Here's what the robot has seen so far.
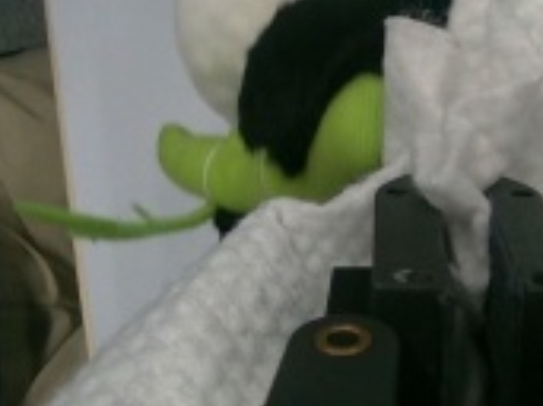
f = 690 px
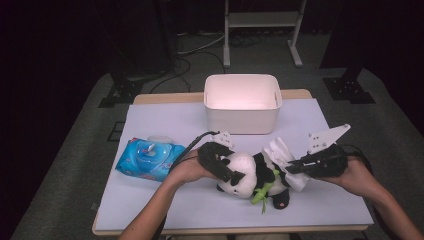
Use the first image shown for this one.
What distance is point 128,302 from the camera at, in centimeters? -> 26.2cm
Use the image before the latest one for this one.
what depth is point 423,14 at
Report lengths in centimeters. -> 14.8cm
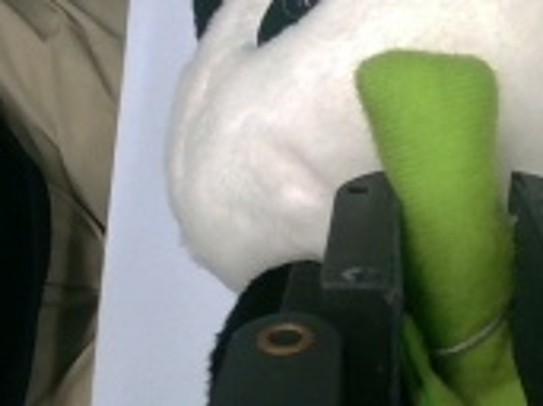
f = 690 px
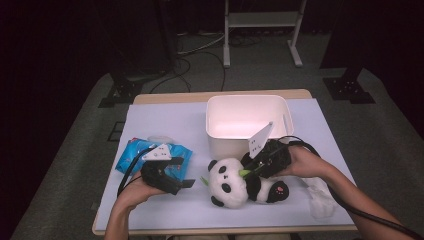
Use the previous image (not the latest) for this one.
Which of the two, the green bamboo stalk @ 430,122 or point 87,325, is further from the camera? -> point 87,325
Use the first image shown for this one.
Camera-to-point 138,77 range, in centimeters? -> 30.5cm
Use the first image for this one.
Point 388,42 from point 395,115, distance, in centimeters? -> 1.3cm
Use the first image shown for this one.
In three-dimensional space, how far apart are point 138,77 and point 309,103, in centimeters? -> 16.9cm
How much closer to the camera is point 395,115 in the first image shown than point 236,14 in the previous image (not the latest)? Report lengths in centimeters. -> 2.5cm
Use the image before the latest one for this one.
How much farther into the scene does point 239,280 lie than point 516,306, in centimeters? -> 3.4cm
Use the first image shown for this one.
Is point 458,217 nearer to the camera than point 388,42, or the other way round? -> point 458,217
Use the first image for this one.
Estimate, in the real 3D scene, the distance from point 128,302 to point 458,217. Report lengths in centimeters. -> 18.3cm
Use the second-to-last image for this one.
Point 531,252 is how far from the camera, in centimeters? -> 8.3cm
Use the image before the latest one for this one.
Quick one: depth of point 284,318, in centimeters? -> 7.3cm
